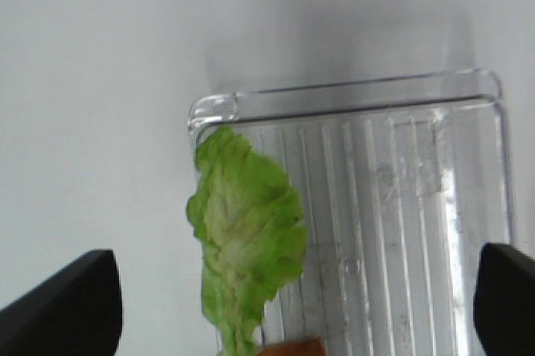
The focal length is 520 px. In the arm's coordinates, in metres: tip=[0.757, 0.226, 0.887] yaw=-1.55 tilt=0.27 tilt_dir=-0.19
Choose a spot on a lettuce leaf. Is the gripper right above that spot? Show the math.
Lettuce leaf: pixel (243, 211)
Where the gripper would land: (274, 182)
Error right in the image ≈ -0.015 m
Error up in the image ≈ -0.012 m
Image right, in the arm's axes = (cos(yaw), sin(yaw)) = (cos(-1.55), sin(-1.55)) = (0.021, -1.000)
Image up, in the arm's axes = (-sin(yaw), cos(yaw)) = (1.000, 0.021)
Move = error right * image right + error up * image up = -0.015 * (0.021, -1.000) + (-0.012) * (1.000, 0.021) = (-0.012, 0.015) m
Target = tip + move = (0.757, 0.226) + (-0.012, 0.015) = (0.745, 0.241) m
Length of the move = sqrt((-0.012)^2 + 0.015^2) = 0.019 m
Lined up (within 0.02 m)? 0.019 < 0.02, so yes
